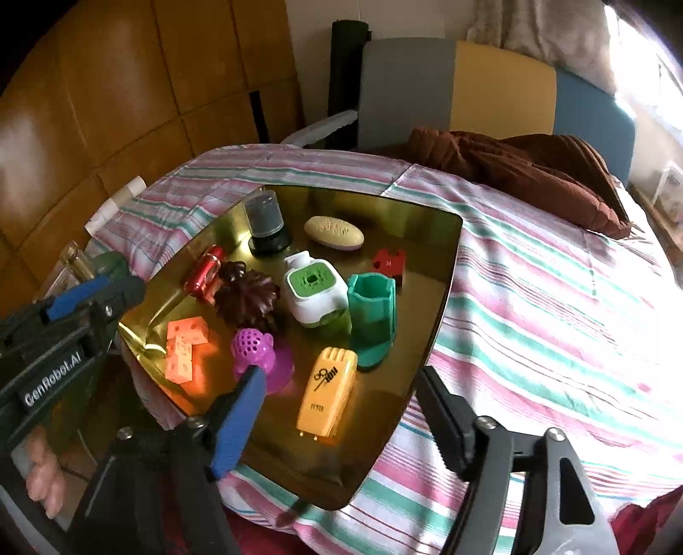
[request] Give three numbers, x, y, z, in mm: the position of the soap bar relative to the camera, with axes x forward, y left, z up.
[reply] 280, 6, 72
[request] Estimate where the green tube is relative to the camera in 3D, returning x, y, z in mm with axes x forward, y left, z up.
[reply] 186, -22, -11
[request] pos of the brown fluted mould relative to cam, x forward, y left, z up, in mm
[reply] 217, 79, -1
